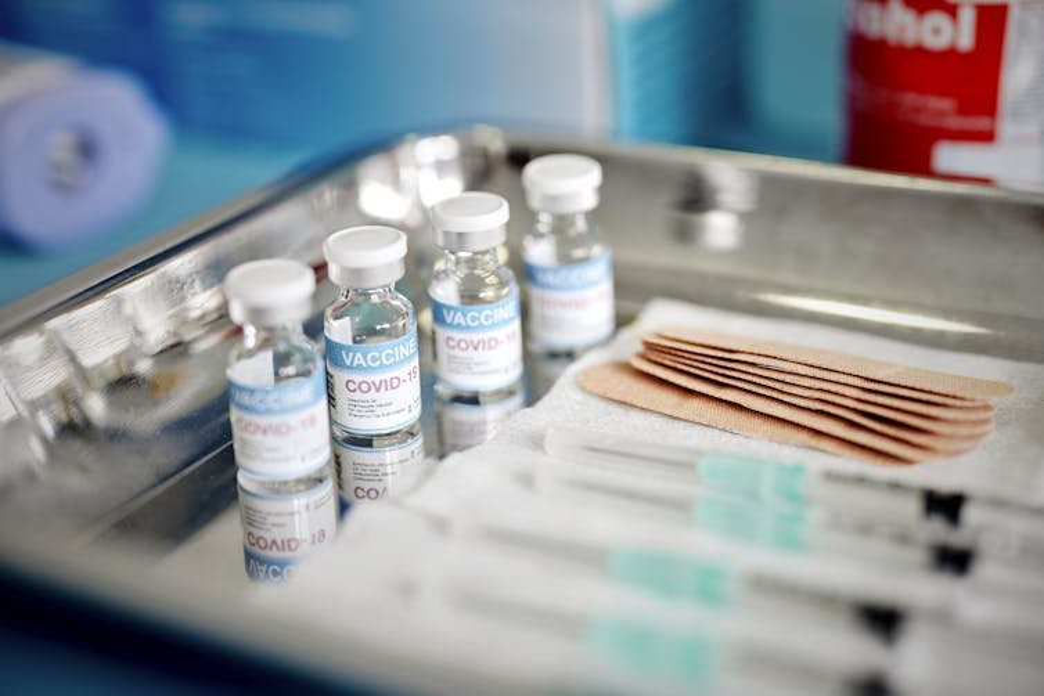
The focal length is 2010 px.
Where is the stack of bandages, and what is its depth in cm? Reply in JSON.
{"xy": [805, 395], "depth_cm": 34.4}
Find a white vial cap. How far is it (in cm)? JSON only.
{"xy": [269, 292], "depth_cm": 31.6}
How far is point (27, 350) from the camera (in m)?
0.341
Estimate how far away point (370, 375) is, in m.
0.338
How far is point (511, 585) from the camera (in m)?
0.298
